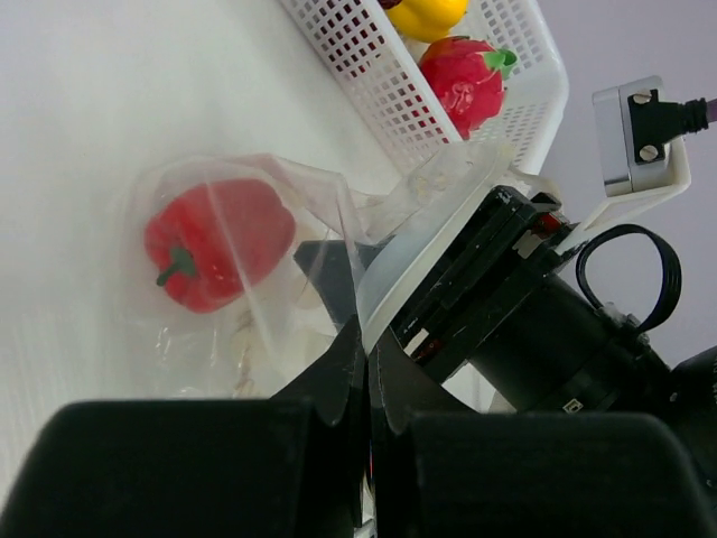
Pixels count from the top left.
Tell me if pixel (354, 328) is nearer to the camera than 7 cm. no
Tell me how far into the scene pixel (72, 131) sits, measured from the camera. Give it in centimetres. 26.4 cm
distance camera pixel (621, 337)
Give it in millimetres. 175 mm
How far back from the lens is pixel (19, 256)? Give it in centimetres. 24.0 cm
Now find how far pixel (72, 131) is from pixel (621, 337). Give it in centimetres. 31.6 cm
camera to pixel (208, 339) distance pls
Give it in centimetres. 30.2 cm
